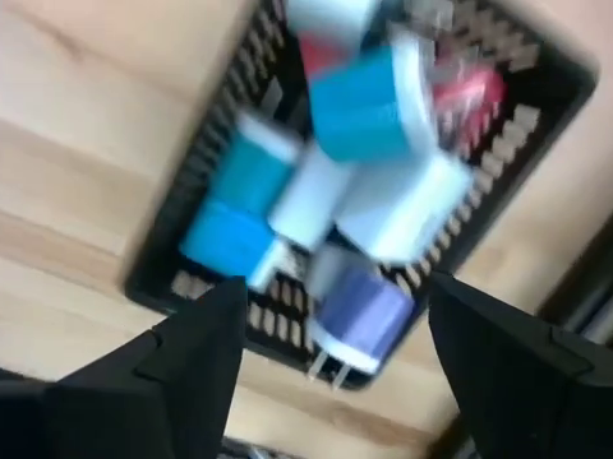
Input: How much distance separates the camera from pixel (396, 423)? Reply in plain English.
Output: The z-distance from the camera to pixel (396, 423) is 26.9 cm.
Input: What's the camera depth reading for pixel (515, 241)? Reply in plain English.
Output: Pixel (515, 241) has a depth from the camera of 22.1 cm.
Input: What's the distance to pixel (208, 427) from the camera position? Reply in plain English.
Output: Pixel (208, 427) has a depth from the camera of 7.7 cm.
